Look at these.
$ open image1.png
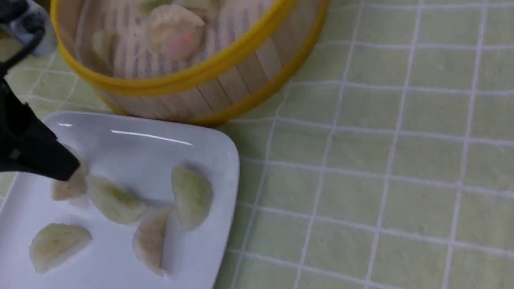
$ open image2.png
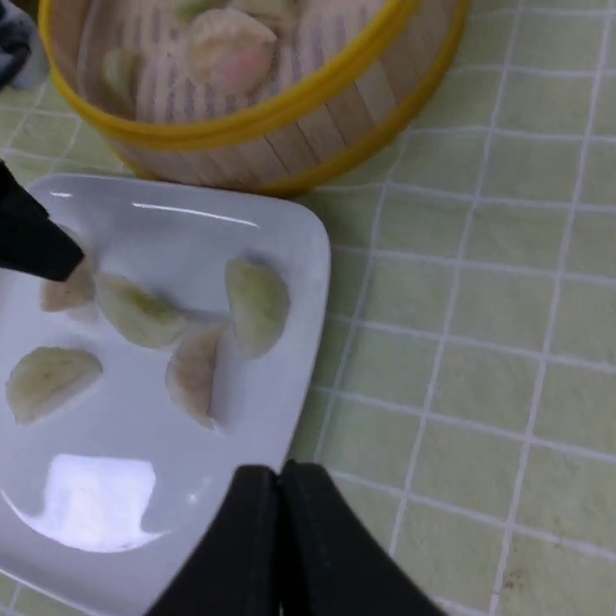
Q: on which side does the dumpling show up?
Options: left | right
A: left
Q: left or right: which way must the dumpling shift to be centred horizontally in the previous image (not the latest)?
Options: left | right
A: right
